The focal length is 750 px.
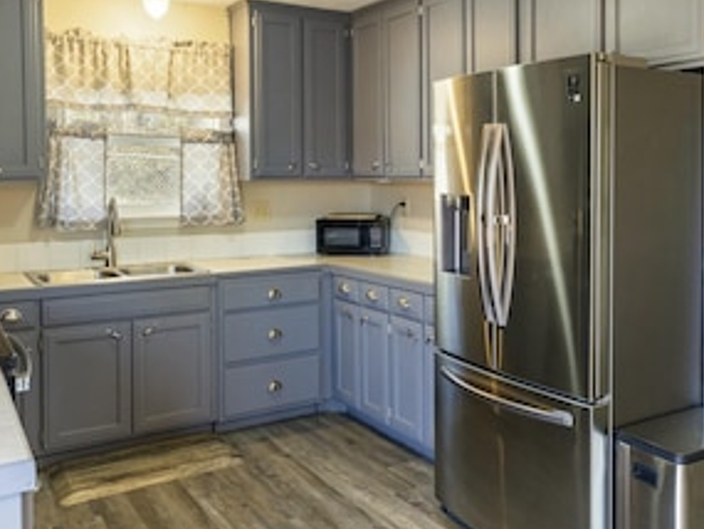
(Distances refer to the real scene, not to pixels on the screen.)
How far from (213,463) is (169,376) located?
0.49 metres

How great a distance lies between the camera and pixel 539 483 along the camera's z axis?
251 centimetres

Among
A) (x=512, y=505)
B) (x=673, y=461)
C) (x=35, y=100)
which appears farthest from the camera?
(x=35, y=100)

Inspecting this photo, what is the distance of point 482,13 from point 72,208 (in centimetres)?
237

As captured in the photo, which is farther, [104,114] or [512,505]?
[104,114]

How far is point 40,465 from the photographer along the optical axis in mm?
3777

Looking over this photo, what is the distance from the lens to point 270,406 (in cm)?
420

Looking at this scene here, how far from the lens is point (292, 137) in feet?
14.5

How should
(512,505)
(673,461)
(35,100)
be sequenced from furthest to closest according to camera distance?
(35,100)
(512,505)
(673,461)

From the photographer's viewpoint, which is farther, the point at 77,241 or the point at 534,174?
the point at 77,241

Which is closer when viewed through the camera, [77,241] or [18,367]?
[18,367]

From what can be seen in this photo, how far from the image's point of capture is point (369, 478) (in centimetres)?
348

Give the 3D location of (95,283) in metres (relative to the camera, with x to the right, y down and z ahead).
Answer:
(-1.17, 0.07, 3.71)

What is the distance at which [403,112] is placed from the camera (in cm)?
403

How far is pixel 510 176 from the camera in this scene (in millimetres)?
2481

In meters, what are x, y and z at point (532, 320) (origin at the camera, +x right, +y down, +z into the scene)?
(0.61, 0.18, 2.47)

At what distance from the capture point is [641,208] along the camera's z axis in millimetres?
2279

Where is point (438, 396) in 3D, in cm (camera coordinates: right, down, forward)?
(36, 52, 305)

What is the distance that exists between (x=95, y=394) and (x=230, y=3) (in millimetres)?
2268

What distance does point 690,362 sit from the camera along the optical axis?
2.46 meters

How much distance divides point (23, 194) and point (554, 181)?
294cm

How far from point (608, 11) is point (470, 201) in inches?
35.5

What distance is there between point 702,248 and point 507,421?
90 cm
